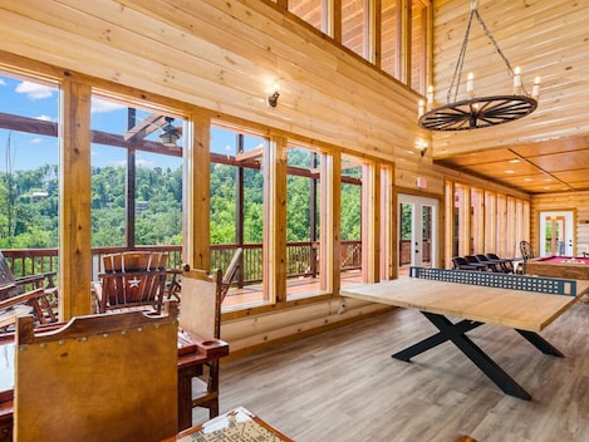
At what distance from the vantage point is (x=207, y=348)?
1728 mm

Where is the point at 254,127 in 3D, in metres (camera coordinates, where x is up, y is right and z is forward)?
(1.07, -0.48, 3.86)

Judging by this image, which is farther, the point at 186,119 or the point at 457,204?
the point at 457,204

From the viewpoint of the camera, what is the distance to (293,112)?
4.24 metres

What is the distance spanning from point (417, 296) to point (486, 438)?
1.17 m

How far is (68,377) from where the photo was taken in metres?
0.98

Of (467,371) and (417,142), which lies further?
(417,142)

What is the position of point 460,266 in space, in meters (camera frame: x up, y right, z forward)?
(-0.93, 3.30, 6.92)

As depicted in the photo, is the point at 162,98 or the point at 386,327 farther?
the point at 386,327

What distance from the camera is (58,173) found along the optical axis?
2553 mm

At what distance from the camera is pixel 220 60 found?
3524 millimetres

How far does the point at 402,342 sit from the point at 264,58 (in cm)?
380

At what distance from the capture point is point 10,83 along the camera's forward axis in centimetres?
269

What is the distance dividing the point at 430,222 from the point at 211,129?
5.54m

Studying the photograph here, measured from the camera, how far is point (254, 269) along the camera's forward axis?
6.74 meters

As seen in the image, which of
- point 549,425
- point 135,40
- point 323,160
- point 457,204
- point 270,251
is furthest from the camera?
point 457,204

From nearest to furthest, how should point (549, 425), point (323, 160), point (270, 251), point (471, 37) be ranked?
point (549, 425)
point (270, 251)
point (323, 160)
point (471, 37)

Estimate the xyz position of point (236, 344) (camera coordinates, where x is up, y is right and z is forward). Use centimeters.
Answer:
(-135, -64, 354)

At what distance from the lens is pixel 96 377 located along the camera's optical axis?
1.03 meters

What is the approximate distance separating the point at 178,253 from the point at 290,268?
278 cm

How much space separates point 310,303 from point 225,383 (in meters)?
1.76

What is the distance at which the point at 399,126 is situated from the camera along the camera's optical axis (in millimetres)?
6179

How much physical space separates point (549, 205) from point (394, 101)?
10198 mm
